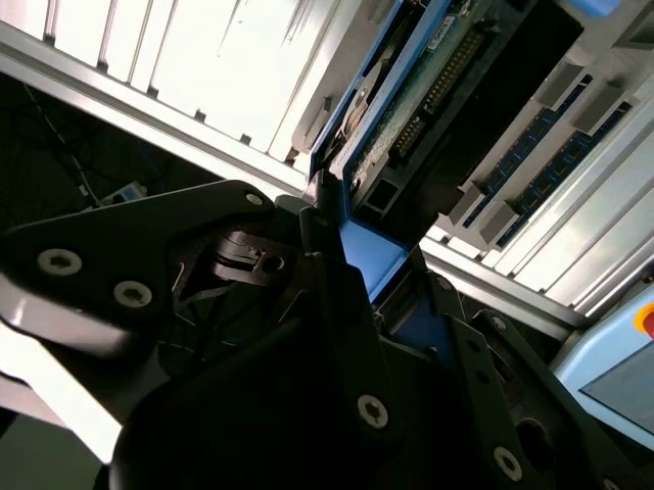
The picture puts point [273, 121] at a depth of 32.6 centimetres.
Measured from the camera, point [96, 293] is 6.4 centimetres away.
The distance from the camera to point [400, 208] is 12.4 centimetres.
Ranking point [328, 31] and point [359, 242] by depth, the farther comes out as point [328, 31].
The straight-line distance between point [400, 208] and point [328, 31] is 22.2 centimetres.
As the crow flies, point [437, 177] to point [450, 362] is 5.3 centimetres.
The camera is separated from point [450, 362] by 9.0 centimetres.
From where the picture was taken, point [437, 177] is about 11.7 centimetres away.
